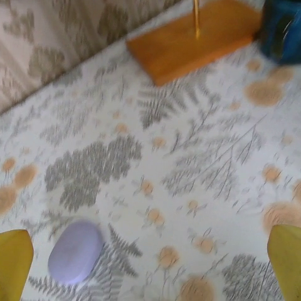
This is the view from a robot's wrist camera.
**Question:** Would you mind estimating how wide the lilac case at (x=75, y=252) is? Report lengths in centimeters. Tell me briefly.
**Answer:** A grasp on the lilac case at (x=75, y=252) requires a jaw opening of about 4.4cm.

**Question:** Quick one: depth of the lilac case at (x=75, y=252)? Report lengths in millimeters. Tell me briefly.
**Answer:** Seen from the camera, the lilac case at (x=75, y=252) lies at a depth of 229mm.

